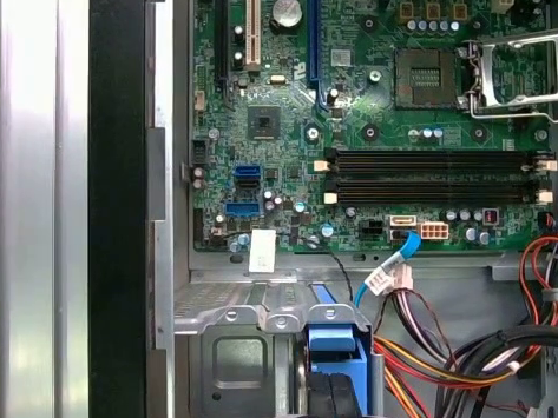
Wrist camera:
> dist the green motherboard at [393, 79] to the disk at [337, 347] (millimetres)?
About 210mm, straight-line.
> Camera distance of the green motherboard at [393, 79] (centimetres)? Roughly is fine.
About 32cm.
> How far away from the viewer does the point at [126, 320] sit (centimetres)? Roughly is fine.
Roughly 16cm.
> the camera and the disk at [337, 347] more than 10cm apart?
Yes
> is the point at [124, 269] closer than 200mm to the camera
Yes
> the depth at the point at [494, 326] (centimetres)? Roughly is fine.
It's roughly 32cm from the lens.
